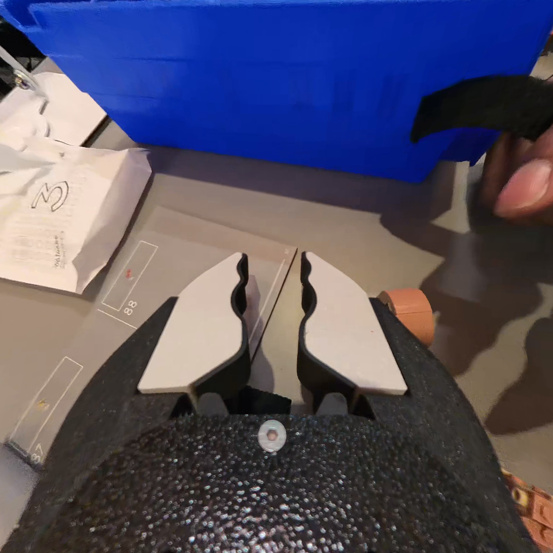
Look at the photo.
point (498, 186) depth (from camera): 0.13 metres
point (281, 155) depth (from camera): 0.19 metres
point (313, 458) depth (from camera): 0.05 metres
